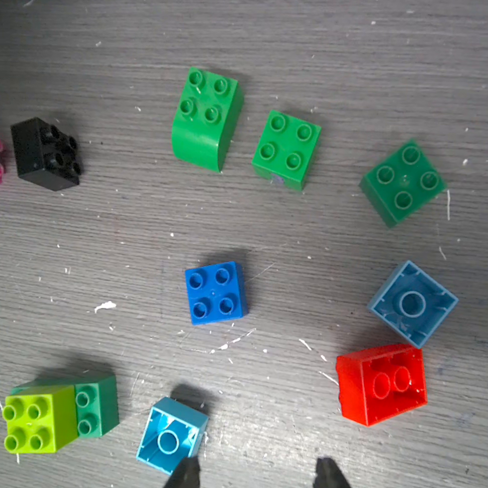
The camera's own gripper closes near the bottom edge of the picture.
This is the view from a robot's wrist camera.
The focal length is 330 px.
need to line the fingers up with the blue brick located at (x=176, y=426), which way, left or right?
left
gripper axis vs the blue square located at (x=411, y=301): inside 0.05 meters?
no
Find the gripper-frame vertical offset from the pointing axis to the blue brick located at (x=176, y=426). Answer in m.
0.074 meters down
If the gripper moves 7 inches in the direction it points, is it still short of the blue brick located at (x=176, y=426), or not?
no
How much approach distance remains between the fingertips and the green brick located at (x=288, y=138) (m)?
0.142 meters
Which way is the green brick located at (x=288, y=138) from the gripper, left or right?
right
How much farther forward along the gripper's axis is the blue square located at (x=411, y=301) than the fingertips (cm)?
9.6 centimeters
